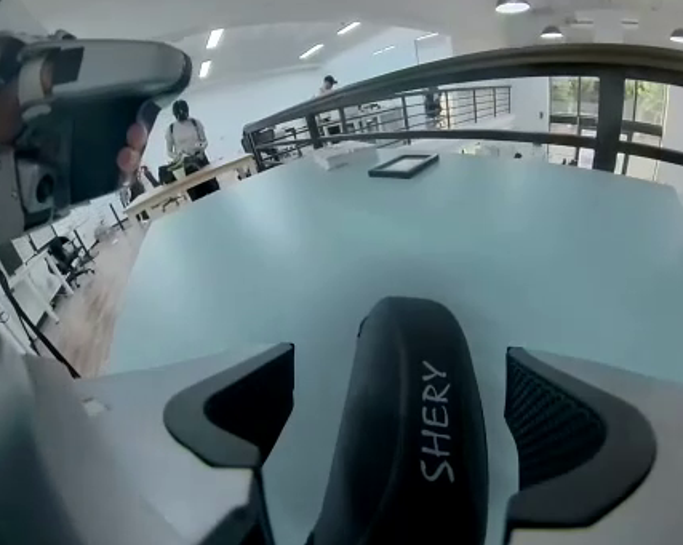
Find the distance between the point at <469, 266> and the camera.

About 0.22 m

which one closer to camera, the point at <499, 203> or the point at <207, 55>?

The point at <499, 203>

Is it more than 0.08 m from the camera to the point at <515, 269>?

Yes

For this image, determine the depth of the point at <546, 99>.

About 3.66 m

